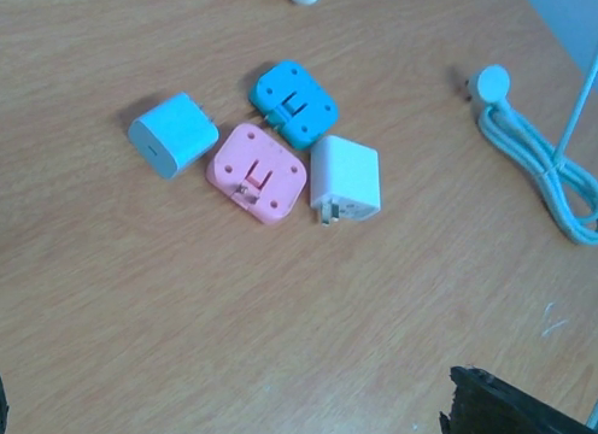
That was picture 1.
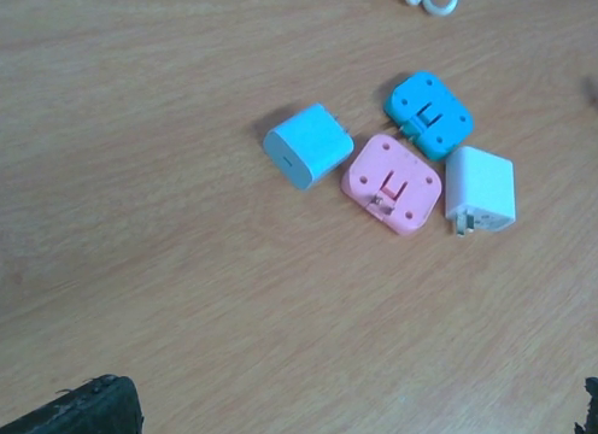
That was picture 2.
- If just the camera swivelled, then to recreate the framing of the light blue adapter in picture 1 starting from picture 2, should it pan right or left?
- Right
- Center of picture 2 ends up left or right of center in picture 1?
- Left
